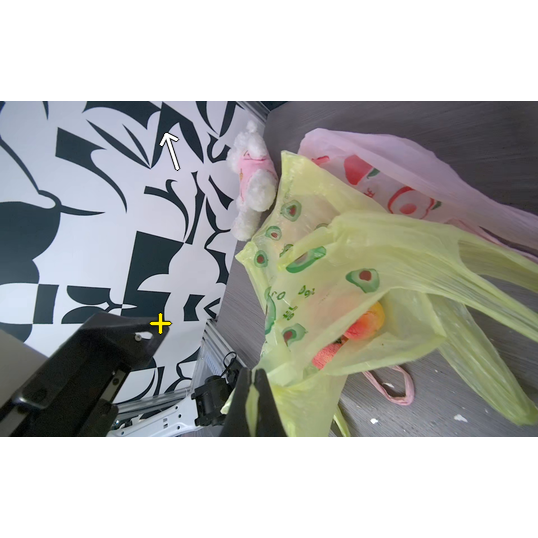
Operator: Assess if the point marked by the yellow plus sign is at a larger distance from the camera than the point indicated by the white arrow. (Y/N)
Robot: N
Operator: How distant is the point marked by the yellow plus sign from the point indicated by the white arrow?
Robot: 22.4 in
